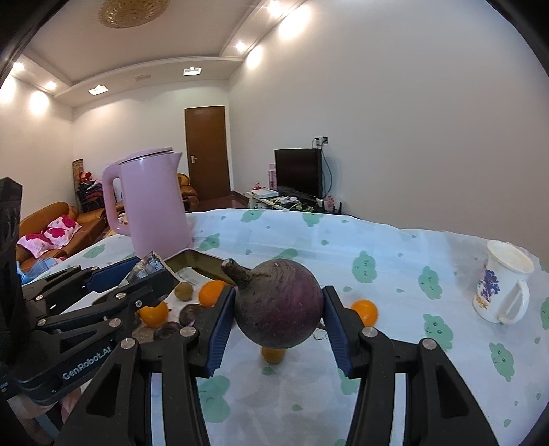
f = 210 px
I'm trying to tell which is farther from the camera, the pink kettle at x=157, y=226 or the purple fruit at x=279, y=302.
the pink kettle
is the purple fruit at x=279, y=302 over 0.07 meters wide
Write 1 for yes and 0 for no.
0
Straight-line distance, the pink kettle at x=157, y=226 to the purple fruit at x=279, y=302?
about 0.359 meters
